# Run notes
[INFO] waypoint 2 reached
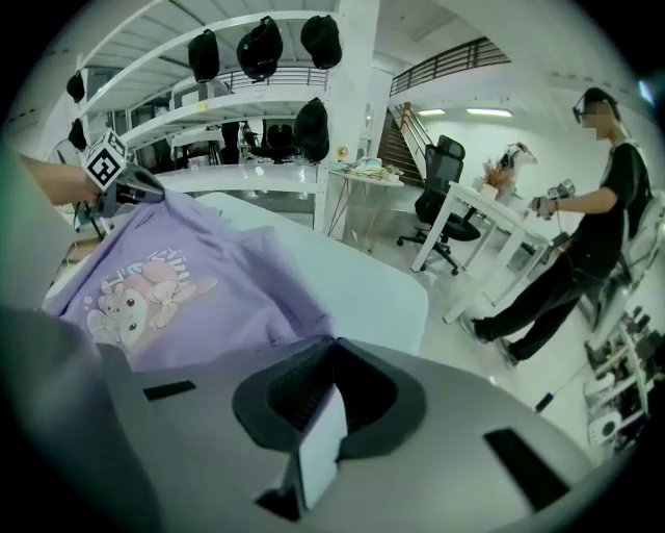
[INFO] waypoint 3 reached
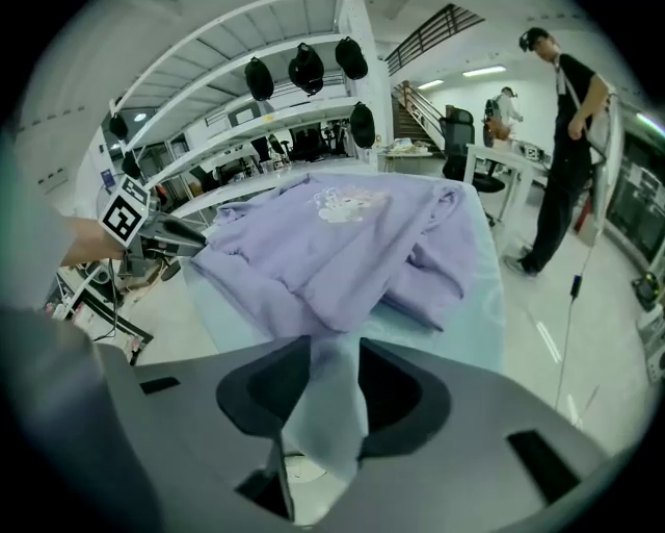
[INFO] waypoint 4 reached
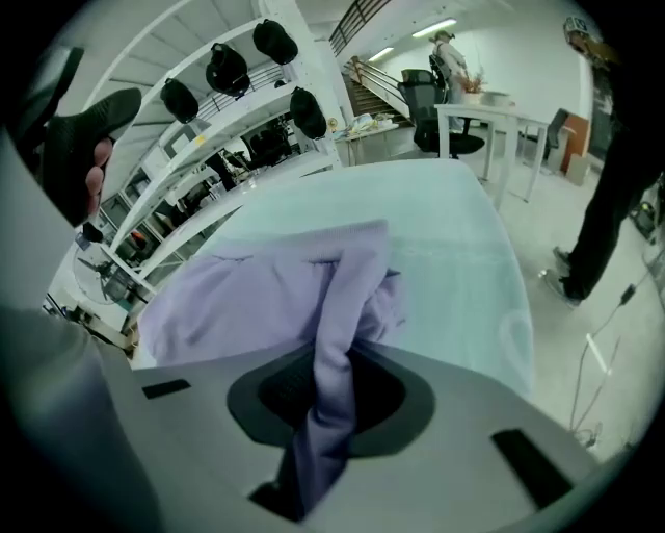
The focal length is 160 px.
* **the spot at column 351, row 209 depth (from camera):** 220 millimetres
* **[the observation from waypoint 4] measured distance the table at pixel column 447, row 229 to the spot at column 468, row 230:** 23 millimetres
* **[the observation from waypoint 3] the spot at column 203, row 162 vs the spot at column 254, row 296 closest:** the spot at column 254, row 296
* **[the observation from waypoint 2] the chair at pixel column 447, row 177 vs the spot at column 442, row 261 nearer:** the chair at pixel column 447, row 177
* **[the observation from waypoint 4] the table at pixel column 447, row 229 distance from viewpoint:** 140 millimetres
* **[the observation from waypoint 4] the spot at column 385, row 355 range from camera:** 78 millimetres
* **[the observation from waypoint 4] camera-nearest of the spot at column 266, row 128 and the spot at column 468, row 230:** the spot at column 468, row 230
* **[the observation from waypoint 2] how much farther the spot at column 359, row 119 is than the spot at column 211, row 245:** 619 millimetres
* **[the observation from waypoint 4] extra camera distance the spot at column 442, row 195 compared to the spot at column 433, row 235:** 40 millimetres
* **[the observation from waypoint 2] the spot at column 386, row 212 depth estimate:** 1538 millimetres
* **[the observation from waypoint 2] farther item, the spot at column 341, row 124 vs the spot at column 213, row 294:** the spot at column 341, row 124
